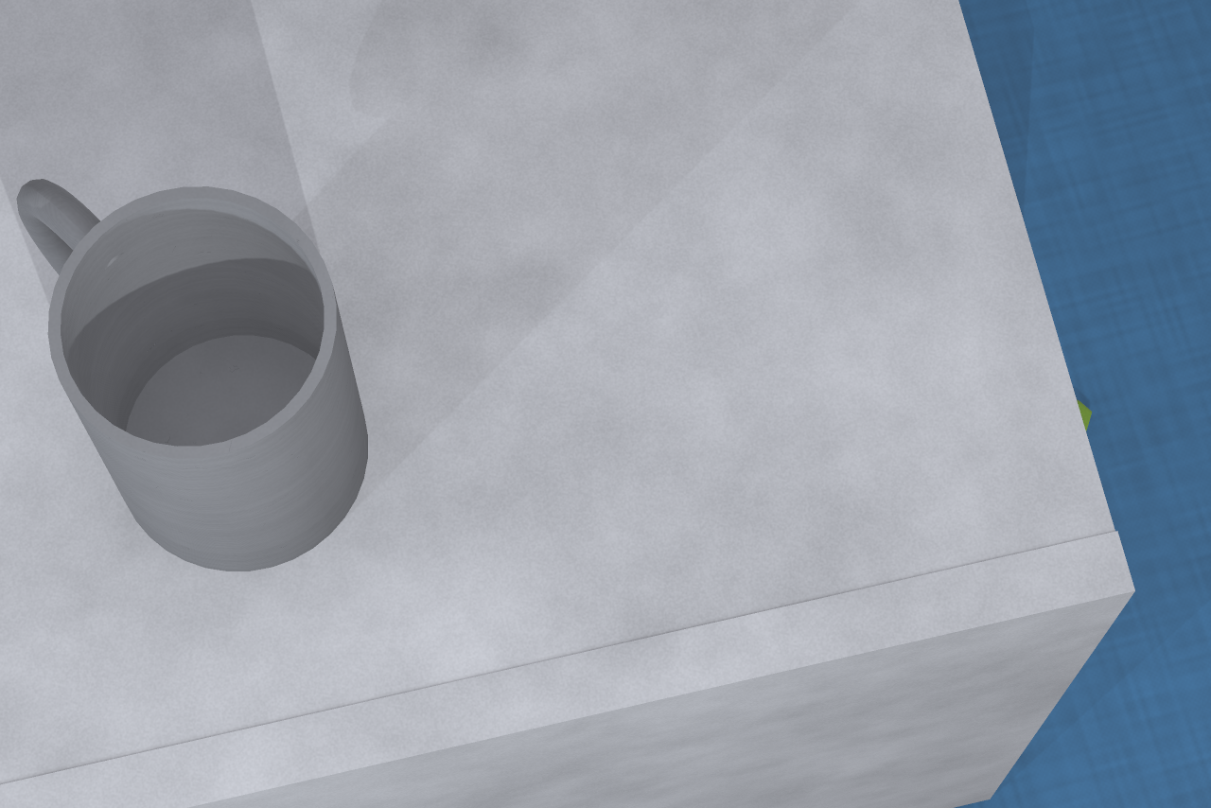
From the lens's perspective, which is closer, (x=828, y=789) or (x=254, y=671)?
(x=254, y=671)

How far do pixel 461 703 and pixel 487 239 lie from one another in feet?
0.435

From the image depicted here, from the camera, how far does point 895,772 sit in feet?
3.285

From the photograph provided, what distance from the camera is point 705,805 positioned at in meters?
0.976

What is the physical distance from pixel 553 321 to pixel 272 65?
11.2 cm

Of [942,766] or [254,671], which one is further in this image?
[942,766]

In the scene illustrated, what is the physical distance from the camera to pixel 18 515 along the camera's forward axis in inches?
32.12

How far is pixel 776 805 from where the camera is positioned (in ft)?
3.309

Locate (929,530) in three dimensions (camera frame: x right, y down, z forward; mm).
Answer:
(88, 34, 815)

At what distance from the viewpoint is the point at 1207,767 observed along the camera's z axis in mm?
1111

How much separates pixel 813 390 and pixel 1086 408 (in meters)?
0.340

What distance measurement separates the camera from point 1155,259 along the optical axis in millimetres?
1173

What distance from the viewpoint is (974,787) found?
1.072 m

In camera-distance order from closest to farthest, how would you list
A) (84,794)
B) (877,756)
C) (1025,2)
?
(84,794)
(877,756)
(1025,2)

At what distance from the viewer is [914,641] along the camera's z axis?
0.806m

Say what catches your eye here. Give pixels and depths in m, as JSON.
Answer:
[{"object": "mug", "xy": [203, 366], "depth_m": 0.825}]

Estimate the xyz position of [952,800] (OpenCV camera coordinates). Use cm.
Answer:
(12.6, 14.4, 109.0)

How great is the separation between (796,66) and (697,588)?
0.156 meters
